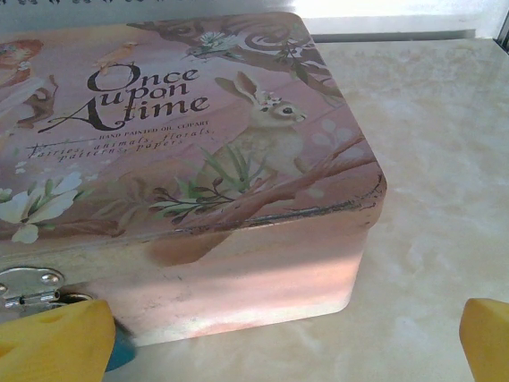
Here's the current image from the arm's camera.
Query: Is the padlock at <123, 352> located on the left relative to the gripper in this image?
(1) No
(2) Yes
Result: (2)
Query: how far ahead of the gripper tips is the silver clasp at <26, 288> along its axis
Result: 21 millimetres
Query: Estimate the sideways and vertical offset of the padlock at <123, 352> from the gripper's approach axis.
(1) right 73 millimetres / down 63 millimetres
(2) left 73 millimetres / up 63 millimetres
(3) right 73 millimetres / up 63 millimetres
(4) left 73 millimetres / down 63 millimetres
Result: (4)
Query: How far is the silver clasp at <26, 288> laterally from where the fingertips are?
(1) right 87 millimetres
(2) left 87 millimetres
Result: (2)
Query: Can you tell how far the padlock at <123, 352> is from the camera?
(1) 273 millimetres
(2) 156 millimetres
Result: (2)
